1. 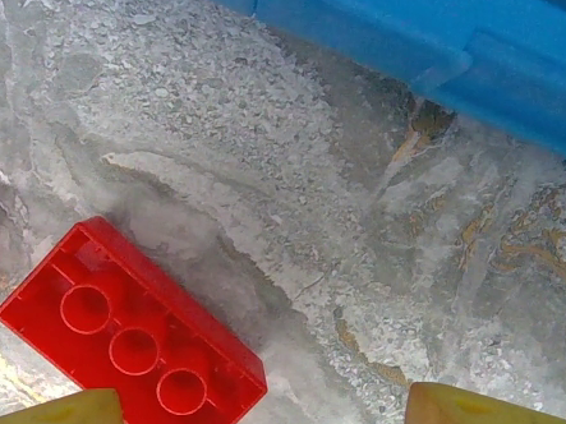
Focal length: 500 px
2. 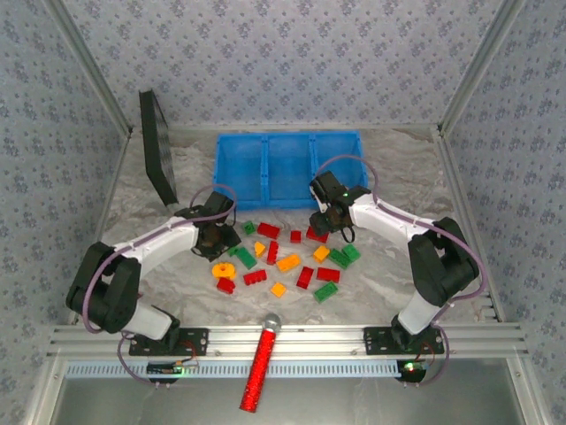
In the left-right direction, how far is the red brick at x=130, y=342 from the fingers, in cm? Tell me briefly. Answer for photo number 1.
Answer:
3.4 centimeters left or so.
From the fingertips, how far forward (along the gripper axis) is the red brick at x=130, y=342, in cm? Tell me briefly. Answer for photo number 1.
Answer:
The red brick at x=130, y=342: 3.5 centimeters.
